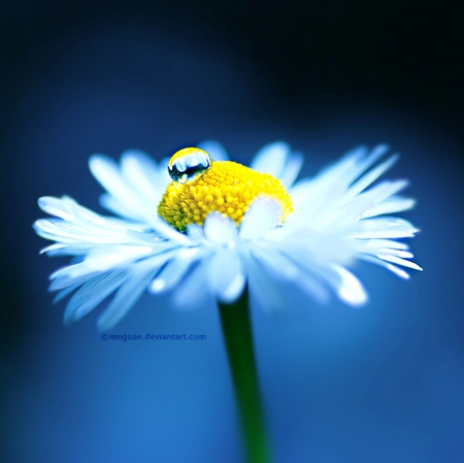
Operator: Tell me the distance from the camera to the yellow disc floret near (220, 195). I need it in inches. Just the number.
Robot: 2.1
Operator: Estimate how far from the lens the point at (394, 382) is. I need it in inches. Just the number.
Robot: 3.1
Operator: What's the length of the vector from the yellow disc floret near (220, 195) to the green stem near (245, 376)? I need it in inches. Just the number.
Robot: 0.5
